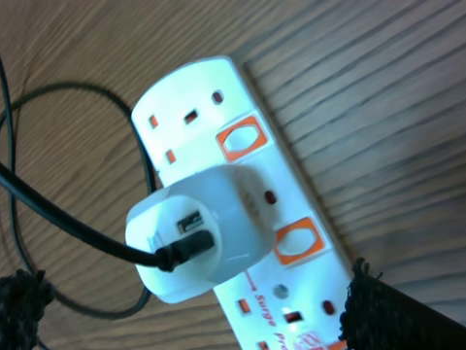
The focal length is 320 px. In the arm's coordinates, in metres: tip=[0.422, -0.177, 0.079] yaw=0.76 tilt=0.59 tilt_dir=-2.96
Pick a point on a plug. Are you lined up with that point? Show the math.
Plug: at (197, 223)
Going straight down, the gripper lands at: (237, 256)
Gap right in the picture ≈ -0.017 m
Gap up in the picture ≈ 0.011 m
Picture right, in the arm's axes = (cos(yaw), sin(yaw)) = (cos(0.76), sin(0.76)) = (0.725, 0.689)
Picture up, in the arm's axes = (-sin(yaw), cos(yaw)) = (-0.689, 0.725)
Move = gap right × picture right + gap up × picture up = -0.017 × (0.725, 0.689) + 0.011 × (-0.689, 0.725) = (-0.020, -0.004) m
Goal = tip + move = (0.422, -0.177) + (-0.020, -0.004) = (0.402, -0.181) m
Distance to move = √((-0.020)² + (-0.004)²) = 0.02040 m
Lined up (within 0.02 m)? 0.02040 ≥ 0.02, so no
